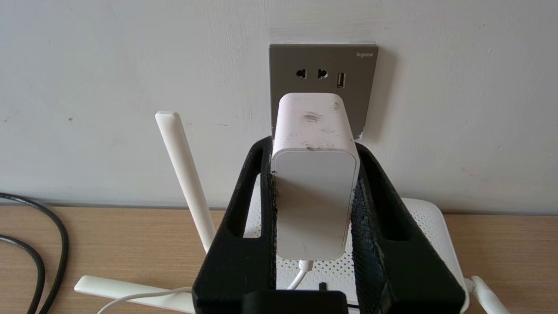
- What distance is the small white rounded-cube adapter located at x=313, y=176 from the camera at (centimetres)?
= 10.2
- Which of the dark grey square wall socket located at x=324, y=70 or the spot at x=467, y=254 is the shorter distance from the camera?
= dark grey square wall socket located at x=324, y=70
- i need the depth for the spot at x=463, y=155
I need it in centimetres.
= 28.9
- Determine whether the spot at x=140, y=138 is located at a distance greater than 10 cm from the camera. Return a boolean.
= true
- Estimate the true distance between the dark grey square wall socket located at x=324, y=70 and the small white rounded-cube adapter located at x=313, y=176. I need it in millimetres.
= 156
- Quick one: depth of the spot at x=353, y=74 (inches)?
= 9.4
